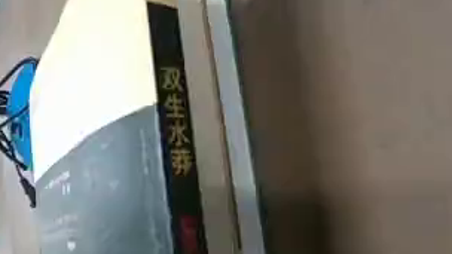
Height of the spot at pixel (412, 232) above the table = 0 centimeters.
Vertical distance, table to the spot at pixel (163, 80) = 4 centimeters.
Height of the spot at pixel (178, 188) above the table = 4 centimeters.
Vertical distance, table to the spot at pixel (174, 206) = 5 centimeters.
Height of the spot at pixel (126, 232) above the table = 5 centimeters.
